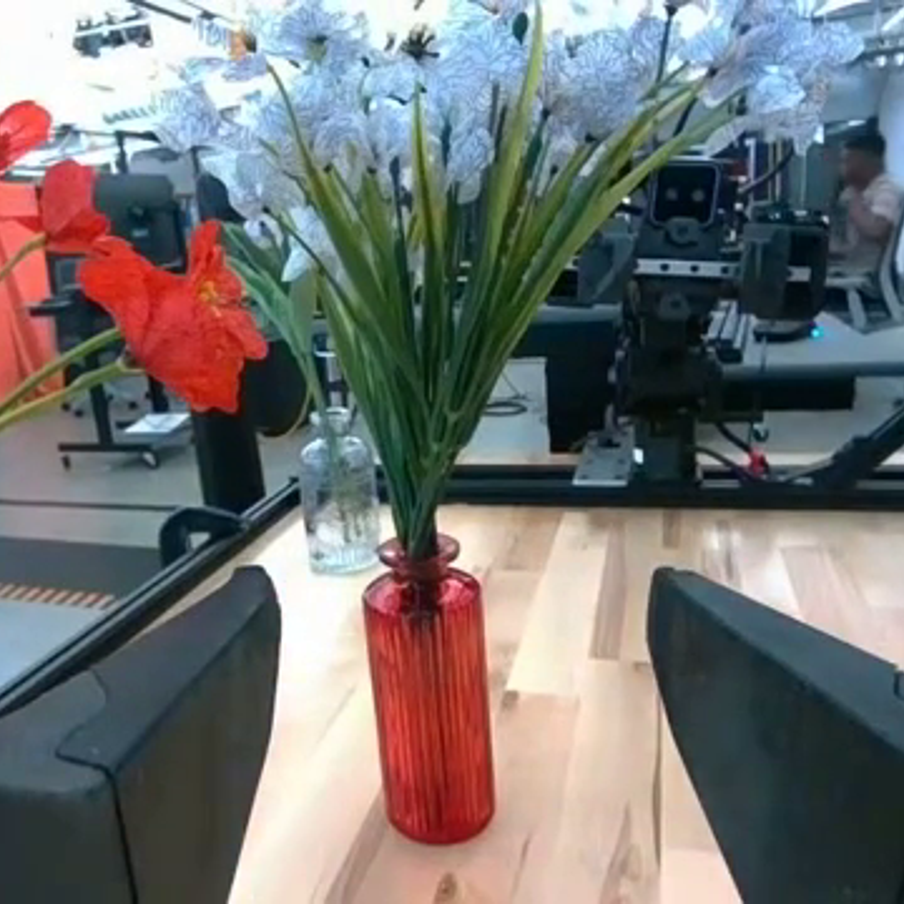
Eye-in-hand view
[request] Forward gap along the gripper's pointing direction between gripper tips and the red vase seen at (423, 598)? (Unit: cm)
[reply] 20.7 centimetres from the fingertips.
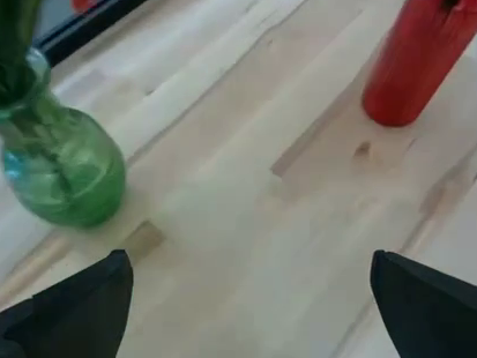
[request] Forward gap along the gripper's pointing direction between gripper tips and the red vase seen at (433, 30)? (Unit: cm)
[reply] 16.9 centimetres from the fingertips.
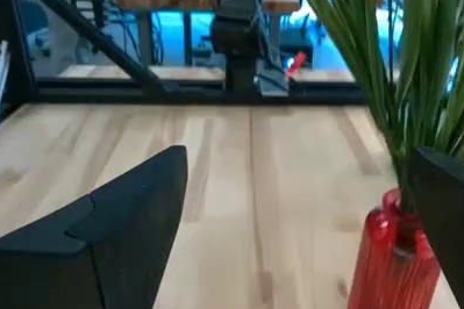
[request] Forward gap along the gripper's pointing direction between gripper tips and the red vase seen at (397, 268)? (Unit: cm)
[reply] 7.3 centimetres from the fingertips.
